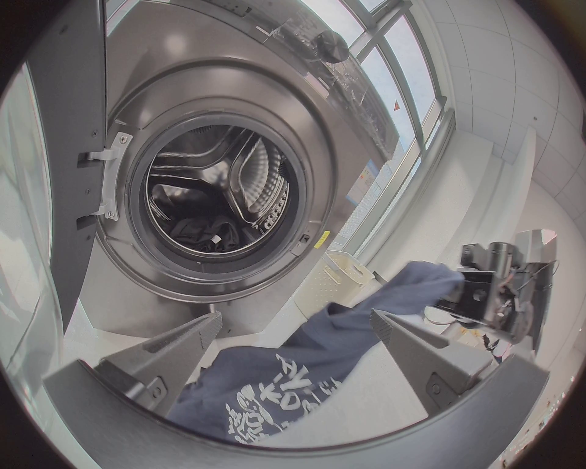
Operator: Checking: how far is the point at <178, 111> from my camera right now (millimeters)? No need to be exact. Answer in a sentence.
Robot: The point at <178, 111> has a depth from the camera of 143 millimeters.
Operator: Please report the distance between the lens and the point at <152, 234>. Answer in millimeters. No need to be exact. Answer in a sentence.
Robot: The photo places the point at <152, 234> at a depth of 238 millimeters.
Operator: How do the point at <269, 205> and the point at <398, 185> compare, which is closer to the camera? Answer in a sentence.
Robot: Of the point at <269, 205> and the point at <398, 185>, nearest the camera position is the point at <269, 205>.
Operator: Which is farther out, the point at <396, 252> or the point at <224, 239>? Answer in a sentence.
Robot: From the camera's viewpoint, the farther of the point at <396, 252> and the point at <224, 239> is the point at <396, 252>.
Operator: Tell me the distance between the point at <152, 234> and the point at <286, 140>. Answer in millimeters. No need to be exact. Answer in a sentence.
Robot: distance from the point at <152, 234> to the point at <286, 140> is roughly 294 millimeters
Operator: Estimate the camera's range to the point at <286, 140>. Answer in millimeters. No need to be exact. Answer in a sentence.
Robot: The point at <286, 140> appears at a camera distance of 231 millimeters.
